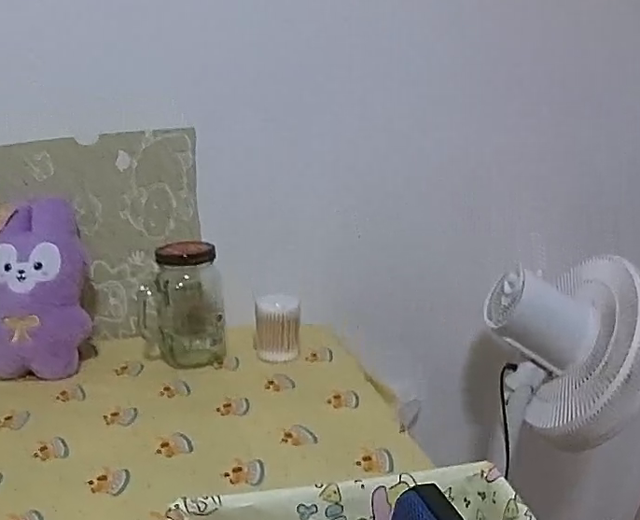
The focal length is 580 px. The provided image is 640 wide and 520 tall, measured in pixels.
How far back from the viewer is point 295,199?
78.8 cm

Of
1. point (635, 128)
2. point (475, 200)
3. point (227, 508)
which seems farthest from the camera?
point (635, 128)

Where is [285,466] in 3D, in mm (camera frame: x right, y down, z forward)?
(-26, 178, 480)

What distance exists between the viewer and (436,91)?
0.819 meters

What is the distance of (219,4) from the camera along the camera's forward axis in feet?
2.289

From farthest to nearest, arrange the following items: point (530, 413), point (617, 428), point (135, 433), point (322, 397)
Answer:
point (530, 413) → point (617, 428) → point (322, 397) → point (135, 433)

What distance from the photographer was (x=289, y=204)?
786mm

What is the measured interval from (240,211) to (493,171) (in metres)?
0.406

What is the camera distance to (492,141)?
0.866 metres

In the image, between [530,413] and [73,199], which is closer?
[73,199]

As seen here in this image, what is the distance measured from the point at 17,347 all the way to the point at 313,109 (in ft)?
1.610

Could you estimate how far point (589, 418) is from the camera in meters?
0.695

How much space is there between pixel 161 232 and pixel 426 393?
50.3 cm

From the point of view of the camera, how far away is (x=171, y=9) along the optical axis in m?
0.680

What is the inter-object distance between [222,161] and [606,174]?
694 millimetres

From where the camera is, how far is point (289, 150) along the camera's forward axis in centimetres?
77.0

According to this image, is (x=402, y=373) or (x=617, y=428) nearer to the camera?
(x=617, y=428)

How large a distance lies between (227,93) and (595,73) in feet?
2.156

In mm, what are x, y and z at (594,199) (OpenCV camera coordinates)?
(506, -118, 959)

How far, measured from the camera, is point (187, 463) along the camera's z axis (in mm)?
476

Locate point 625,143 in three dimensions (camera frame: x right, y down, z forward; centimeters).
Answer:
(58.7, -22.6, 96.0)

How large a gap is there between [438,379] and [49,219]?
2.128 ft

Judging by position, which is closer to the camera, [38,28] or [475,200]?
[38,28]
